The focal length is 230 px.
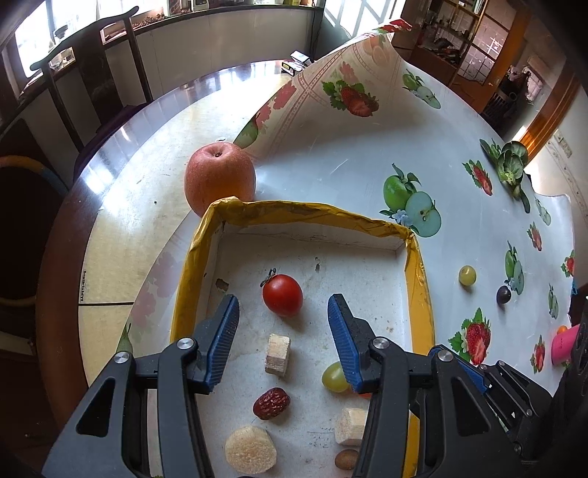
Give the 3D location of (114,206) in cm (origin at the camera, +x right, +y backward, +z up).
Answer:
(-23.2, -24.8, 4.8)

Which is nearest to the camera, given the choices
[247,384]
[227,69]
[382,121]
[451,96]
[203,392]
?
[203,392]

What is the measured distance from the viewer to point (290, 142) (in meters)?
0.26

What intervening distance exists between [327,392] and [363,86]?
15.53 inches

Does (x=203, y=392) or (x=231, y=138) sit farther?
(x=231, y=138)

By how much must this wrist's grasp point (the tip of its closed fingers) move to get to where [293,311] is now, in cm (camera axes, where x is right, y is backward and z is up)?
(0.9, -3.5, -1.9)

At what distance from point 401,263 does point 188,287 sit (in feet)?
0.63

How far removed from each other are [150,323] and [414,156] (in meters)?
0.36

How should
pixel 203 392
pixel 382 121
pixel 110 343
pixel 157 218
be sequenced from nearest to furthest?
1. pixel 203 392
2. pixel 110 343
3. pixel 157 218
4. pixel 382 121

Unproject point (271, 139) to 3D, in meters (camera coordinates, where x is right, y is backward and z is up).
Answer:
(-0.013, -0.251, 0.122)

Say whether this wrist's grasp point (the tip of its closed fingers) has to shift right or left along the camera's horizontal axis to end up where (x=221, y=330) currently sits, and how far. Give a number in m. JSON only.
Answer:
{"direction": "left", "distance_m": 0.026}

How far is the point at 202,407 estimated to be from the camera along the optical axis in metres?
0.14

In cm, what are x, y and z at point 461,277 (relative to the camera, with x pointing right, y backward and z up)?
(21.5, -20.8, -4.3)

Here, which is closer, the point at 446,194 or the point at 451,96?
the point at 446,194

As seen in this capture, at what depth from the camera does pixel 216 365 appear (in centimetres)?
7.2

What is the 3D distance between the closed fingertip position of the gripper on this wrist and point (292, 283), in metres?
0.04

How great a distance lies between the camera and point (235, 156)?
17.8cm

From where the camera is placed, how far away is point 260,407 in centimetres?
13.2

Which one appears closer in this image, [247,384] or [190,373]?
[190,373]

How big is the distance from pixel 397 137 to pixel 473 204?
0.15 m

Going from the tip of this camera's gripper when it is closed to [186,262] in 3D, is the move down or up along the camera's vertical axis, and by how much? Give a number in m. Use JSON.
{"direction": "up", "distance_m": 0.021}

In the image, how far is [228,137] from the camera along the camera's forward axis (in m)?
0.32

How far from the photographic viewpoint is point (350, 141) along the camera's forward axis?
10.26 inches

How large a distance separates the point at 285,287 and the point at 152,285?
0.11m

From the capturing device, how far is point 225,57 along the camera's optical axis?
35.41 inches

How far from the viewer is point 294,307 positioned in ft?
0.54

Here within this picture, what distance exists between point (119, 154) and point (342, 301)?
1.307ft
